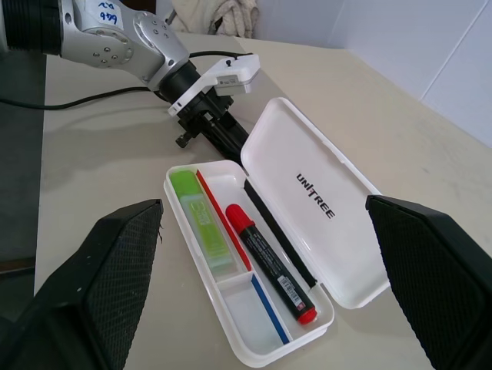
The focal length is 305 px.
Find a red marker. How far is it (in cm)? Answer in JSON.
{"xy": [270, 260], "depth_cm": 27.0}
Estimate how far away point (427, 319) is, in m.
0.07
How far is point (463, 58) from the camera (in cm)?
72.2
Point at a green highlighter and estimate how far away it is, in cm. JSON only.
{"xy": [201, 222], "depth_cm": 28.3}
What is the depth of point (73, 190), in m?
0.30
